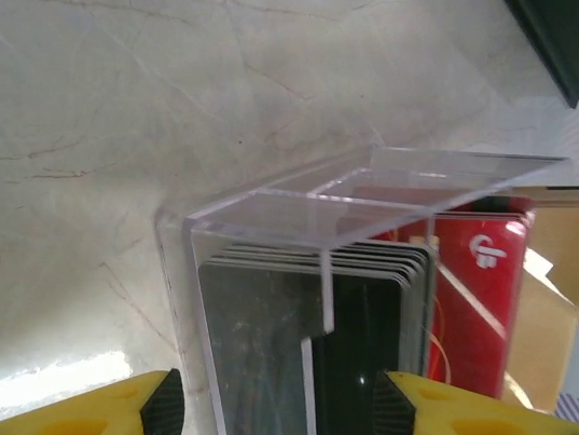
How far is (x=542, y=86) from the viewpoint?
0.278 metres

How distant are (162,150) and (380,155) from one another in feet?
0.306

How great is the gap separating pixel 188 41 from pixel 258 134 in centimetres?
3.4

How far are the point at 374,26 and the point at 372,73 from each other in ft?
0.053

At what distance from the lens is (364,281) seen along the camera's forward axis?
10.1 cm

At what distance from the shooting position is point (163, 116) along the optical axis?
10.9 centimetres

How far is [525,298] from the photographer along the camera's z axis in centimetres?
14.4

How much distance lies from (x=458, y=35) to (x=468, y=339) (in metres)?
0.137

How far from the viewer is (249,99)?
126 millimetres

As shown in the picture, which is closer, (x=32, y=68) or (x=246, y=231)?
(x=32, y=68)

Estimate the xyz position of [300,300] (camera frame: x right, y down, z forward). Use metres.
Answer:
(0.003, 0.021, 0.104)

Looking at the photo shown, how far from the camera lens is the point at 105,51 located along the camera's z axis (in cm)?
9.6

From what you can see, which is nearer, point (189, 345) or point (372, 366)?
point (372, 366)

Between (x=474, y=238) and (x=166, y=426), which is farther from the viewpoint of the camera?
(x=474, y=238)

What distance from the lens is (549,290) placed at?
14.1 centimetres

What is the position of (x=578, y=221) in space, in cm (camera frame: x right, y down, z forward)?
(8.9, 0.1, 13.3)

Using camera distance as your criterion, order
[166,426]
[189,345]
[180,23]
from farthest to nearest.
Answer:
[189,345] > [180,23] > [166,426]

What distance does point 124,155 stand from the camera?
104 millimetres

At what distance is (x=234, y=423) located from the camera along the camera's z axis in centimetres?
13.3

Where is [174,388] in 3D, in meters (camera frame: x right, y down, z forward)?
(-0.023, 0.035, 0.084)

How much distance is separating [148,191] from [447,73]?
0.151 m

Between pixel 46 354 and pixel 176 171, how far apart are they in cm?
5.7

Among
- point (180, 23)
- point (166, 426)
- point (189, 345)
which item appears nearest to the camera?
point (166, 426)
